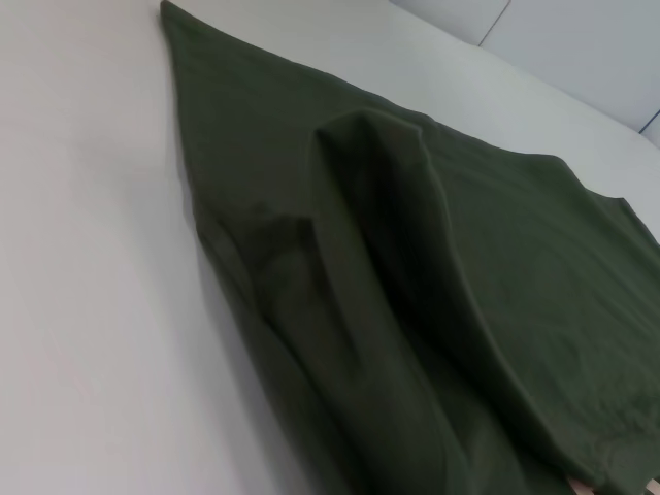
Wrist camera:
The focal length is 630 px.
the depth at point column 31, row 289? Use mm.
approx. 221 mm
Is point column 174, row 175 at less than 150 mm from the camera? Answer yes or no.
no
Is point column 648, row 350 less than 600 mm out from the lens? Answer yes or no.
yes
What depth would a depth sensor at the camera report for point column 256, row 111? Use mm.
approx. 407 mm
